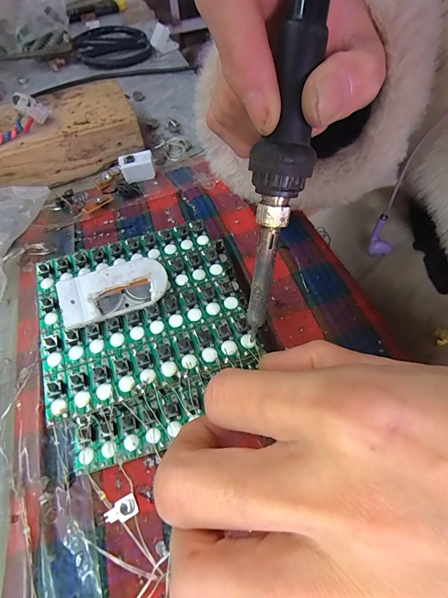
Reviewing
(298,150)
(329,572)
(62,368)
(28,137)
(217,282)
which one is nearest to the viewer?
(329,572)

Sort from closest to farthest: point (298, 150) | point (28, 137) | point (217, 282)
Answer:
point (298, 150) < point (217, 282) < point (28, 137)

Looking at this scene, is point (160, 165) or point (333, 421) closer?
point (333, 421)

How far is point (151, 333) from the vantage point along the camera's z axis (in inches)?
6.23

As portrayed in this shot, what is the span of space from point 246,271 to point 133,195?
0.113 m

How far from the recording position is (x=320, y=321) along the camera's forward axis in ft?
0.631

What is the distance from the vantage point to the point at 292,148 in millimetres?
112

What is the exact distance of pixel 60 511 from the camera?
0.145 metres

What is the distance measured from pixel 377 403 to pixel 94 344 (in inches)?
4.83

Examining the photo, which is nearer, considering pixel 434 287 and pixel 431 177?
pixel 431 177

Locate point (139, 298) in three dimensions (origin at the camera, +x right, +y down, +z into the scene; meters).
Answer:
(-0.041, -0.001, 0.162)

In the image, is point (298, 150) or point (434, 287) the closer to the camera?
point (298, 150)

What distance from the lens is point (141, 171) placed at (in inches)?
10.24

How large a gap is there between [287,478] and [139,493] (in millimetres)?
95

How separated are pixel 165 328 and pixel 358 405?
0.102 meters

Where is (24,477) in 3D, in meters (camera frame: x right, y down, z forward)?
(-0.089, 0.078, 0.151)

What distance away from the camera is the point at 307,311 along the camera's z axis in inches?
7.72

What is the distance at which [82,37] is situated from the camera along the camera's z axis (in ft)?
1.396

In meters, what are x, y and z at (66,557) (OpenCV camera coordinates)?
(-0.063, 0.102, 0.138)

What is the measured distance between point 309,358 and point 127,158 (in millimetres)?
215

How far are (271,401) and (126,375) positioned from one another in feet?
0.262

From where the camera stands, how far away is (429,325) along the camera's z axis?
267 mm

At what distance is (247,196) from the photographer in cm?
21.6
